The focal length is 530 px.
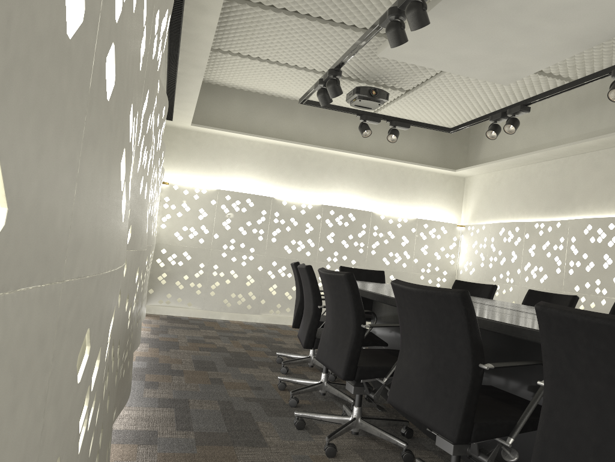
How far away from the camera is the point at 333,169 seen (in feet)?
20.5

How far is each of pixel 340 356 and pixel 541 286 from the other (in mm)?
3429

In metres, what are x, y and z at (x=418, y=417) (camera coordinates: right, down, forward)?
(0.36, 0.60, 1.72)

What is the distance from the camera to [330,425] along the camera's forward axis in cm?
258

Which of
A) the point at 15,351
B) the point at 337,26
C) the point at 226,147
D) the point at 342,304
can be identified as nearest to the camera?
the point at 15,351

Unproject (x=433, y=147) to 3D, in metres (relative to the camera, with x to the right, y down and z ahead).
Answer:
(1.57, -1.03, 6.60)

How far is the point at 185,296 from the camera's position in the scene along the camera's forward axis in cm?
565

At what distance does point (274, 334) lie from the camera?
5.25 meters

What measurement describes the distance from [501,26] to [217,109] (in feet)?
12.0

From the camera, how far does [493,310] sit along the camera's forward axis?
7.84 feet

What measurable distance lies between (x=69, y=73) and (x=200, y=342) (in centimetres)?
421

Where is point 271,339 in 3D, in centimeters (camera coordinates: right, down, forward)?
(-33, 100, 493)

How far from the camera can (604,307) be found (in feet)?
14.2

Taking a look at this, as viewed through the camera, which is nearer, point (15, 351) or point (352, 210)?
point (15, 351)

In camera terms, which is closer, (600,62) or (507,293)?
(600,62)

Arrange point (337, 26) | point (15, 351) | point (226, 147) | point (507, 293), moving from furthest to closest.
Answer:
point (226, 147) > point (507, 293) > point (337, 26) > point (15, 351)

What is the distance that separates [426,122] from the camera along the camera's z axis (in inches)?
241

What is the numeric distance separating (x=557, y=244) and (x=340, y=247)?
227cm

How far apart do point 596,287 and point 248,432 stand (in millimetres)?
3417

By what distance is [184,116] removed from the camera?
522 centimetres

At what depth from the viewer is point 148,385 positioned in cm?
290

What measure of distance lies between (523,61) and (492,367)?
241cm

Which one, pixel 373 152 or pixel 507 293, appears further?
pixel 373 152
